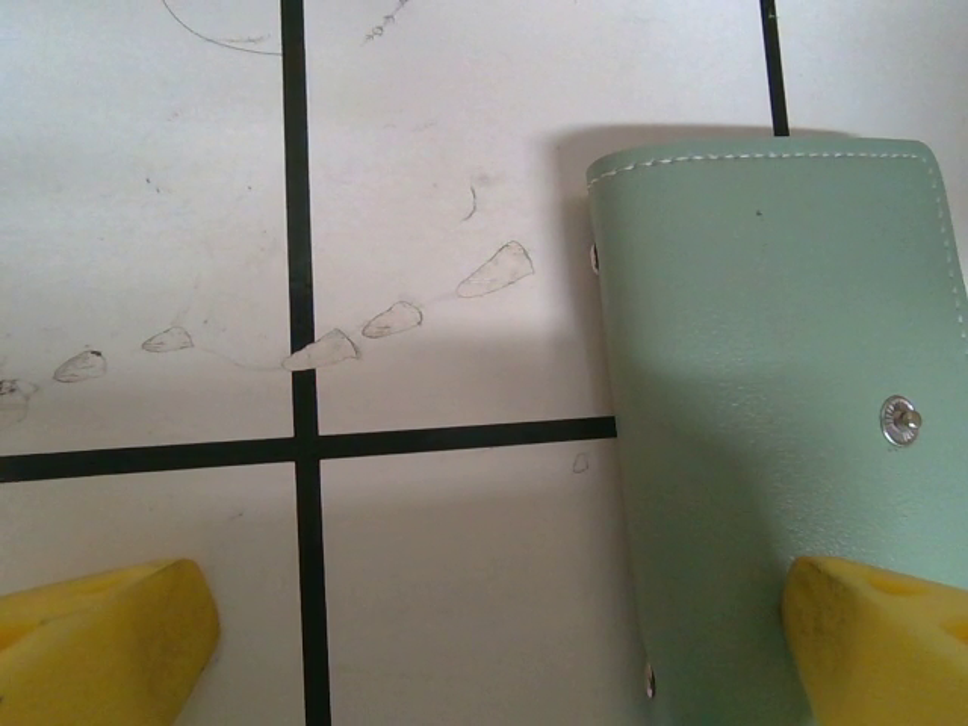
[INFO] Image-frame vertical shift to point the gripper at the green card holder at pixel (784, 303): up
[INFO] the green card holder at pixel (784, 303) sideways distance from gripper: right: 49 millimeters
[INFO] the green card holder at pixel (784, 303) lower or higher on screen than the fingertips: higher
